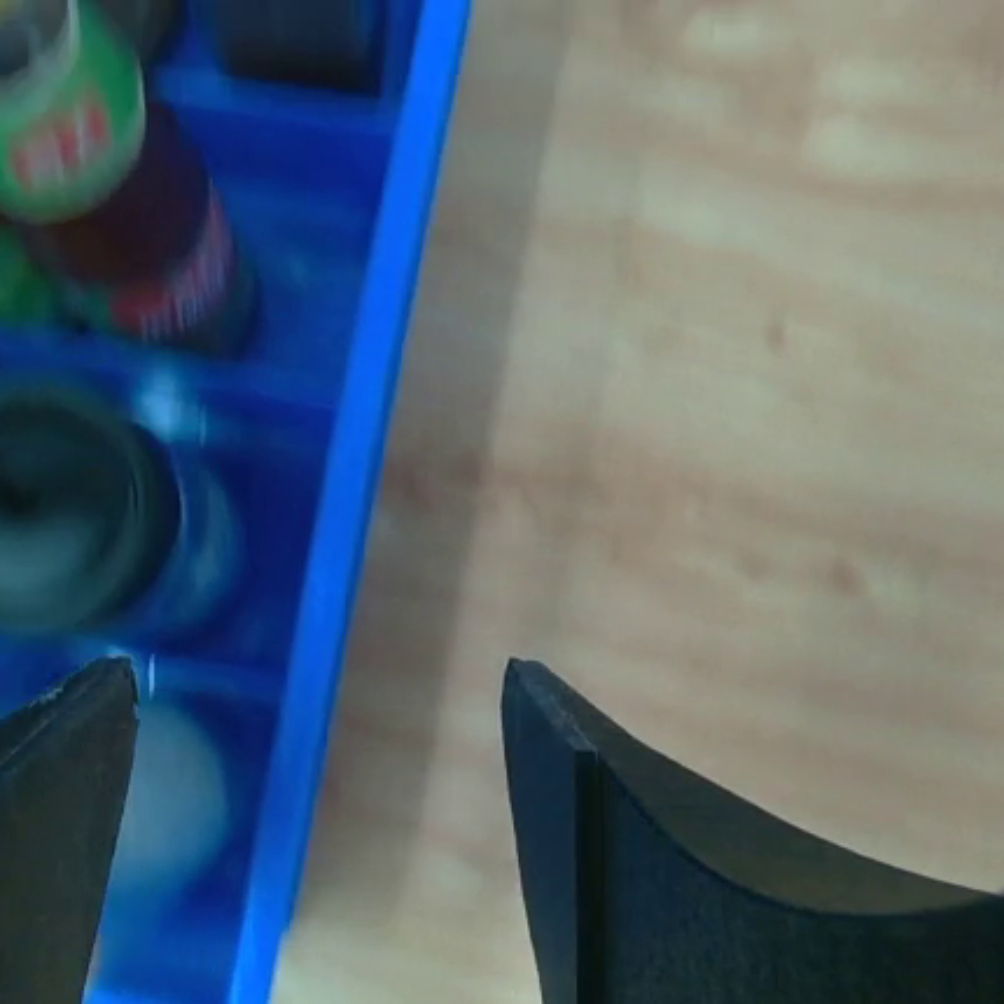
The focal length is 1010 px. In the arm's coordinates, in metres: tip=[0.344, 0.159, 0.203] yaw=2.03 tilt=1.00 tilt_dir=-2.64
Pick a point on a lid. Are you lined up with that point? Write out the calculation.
Lid: at (38, 489)
Spot straight below the gripper: (373, 688)
Offset right in the image ≈ -0.070 m
Offset up in the image ≈ 0.044 m
Image right, in the arm's axes = (cos(yaw), sin(yaw)) = (cos(2.03), sin(2.03)) = (-0.443, 0.896)
Image up, in the arm's axes = (-sin(yaw), cos(yaw)) = (-0.896, -0.443)
Move = offset right × image right + offset up × image up = -0.070 × (-0.443, 0.896) + 0.044 × (-0.896, -0.443) = (-0.008, -0.082) m
Goal = tip + move = (0.344, 0.159) + (-0.008, -0.082) = (0.336, 0.077) m
Length of the move = √((-0.008)² + (-0.082)²) = 0.082 m
Lined up (within 0.02 m)? 0.082 ≥ 0.02, so no
